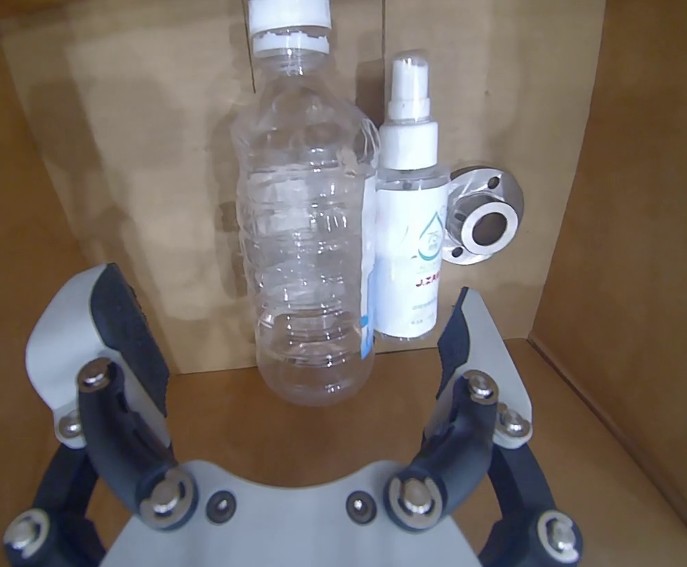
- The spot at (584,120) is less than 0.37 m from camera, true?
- yes
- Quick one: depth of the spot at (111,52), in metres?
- roughly 0.130 m
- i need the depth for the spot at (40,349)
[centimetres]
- roughly 7.1 cm
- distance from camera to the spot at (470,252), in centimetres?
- roughly 19.1 cm
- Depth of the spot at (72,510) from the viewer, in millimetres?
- roughly 63 mm
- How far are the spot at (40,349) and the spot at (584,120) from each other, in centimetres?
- roughly 26.0 cm
